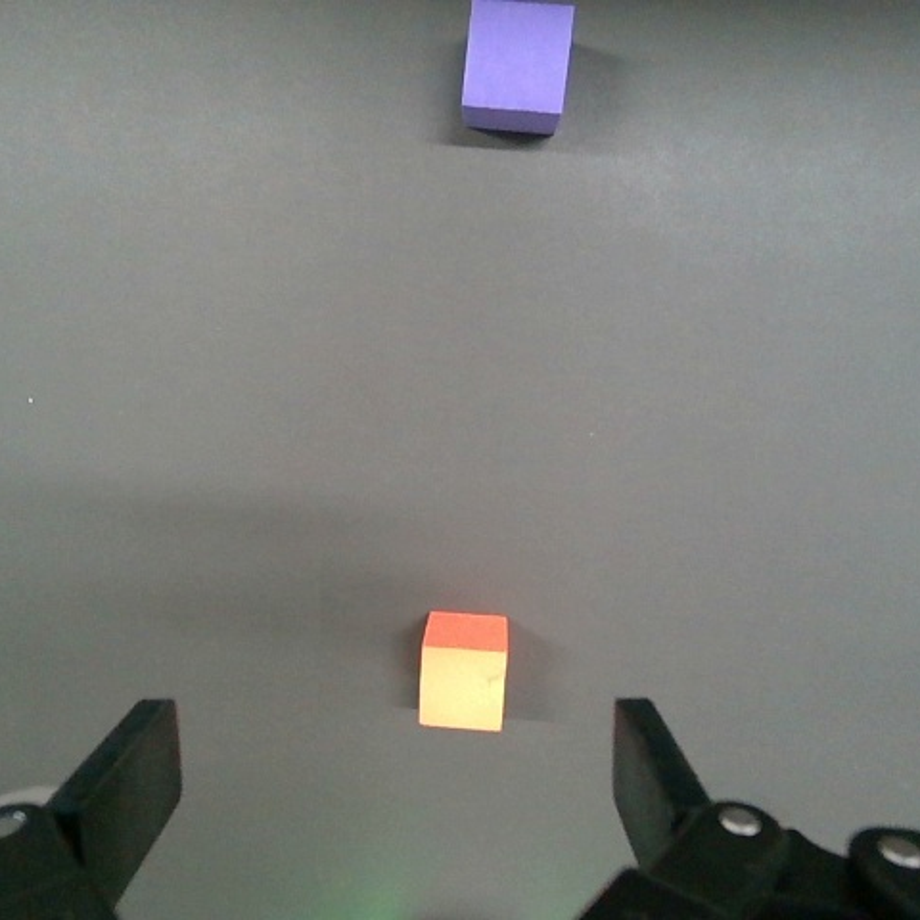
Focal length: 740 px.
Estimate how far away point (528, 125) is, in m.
0.475
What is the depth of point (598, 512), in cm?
55.0
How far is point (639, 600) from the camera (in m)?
0.562
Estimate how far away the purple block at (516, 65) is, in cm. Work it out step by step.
Physical span ≈ 6.0 cm
Edges: (465, 60), (566, 71)
Apparent span = √((566 - 465)² + (71 - 60)²) = 102 px
Distance from the camera = focal length · physical span / apparent span = 740 · 6.0 / 102 = 43.5 cm
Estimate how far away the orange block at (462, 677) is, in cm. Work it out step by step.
Physical span ≈ 8.2 cm
Edges: (459, 727), (467, 614)
Apparent span = √((467 - 459)² + (727 - 614)²) = 113 px
Distance from the camera = focal length · physical span / apparent span = 740 · 8.2 / 113 = 53.7 cm
